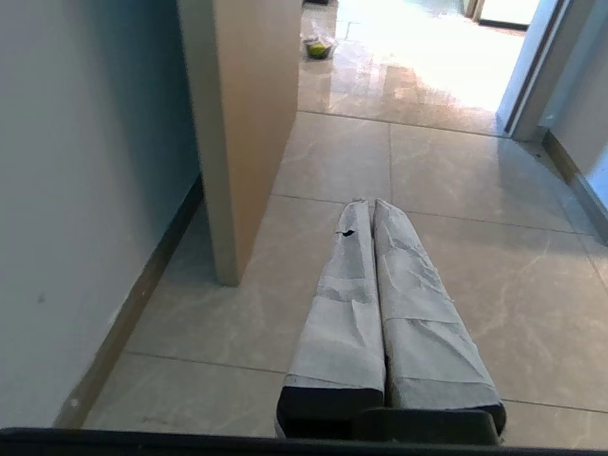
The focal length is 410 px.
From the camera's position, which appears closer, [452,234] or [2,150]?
[2,150]

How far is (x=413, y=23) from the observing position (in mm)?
3032

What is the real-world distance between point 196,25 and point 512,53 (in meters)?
2.630

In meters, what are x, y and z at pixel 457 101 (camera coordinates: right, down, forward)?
(0.756, -0.621, 1.980)

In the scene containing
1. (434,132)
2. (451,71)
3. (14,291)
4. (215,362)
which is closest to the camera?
(14,291)

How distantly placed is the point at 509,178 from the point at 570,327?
67.6cm

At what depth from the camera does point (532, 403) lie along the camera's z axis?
0.838 m

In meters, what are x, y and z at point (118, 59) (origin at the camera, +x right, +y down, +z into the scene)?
(-0.336, -0.307, 0.772)

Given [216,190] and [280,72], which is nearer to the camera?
[216,190]

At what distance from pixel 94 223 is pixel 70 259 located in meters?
0.084

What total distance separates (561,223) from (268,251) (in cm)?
96.8

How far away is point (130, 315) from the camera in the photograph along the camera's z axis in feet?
3.039

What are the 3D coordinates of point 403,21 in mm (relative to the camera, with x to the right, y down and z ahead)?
(743, -1542, 3043)

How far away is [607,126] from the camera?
131.2cm

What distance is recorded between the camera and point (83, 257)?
746 millimetres

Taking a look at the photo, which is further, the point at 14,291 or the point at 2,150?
the point at 14,291

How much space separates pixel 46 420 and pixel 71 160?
0.429 m

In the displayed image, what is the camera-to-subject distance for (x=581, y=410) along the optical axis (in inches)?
32.65

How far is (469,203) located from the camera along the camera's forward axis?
135.7cm

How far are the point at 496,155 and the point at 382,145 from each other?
0.469 metres

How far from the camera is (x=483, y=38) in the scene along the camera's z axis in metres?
2.830

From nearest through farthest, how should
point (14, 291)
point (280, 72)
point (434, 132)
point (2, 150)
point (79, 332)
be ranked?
1. point (2, 150)
2. point (14, 291)
3. point (79, 332)
4. point (280, 72)
5. point (434, 132)

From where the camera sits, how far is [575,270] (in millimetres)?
1146
